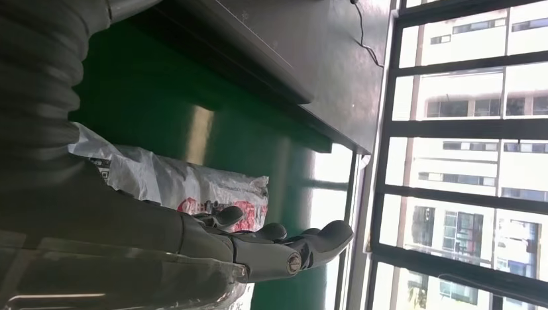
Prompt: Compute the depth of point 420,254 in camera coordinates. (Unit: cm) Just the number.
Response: 227.0

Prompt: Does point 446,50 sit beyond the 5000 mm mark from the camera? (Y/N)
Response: N

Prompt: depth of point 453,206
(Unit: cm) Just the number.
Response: 221.4

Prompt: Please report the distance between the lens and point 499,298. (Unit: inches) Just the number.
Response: 77.4

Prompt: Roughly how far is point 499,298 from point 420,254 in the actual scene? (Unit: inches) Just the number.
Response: 21.4

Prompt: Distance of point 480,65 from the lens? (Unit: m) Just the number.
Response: 2.179

